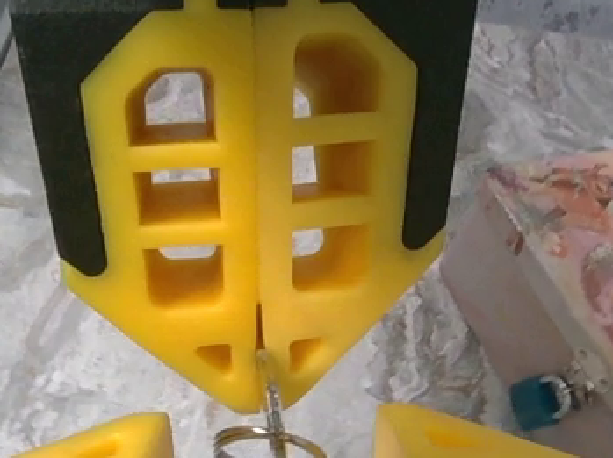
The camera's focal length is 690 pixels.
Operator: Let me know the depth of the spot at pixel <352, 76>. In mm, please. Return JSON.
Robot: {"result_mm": 84}
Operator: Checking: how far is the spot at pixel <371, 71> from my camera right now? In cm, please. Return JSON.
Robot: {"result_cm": 8}
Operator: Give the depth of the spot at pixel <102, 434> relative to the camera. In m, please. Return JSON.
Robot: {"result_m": 0.08}
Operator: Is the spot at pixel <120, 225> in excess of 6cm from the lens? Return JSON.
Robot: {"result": true}
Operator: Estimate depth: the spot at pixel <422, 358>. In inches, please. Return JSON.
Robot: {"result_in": 16}
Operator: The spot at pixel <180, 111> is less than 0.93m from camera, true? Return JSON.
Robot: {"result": true}
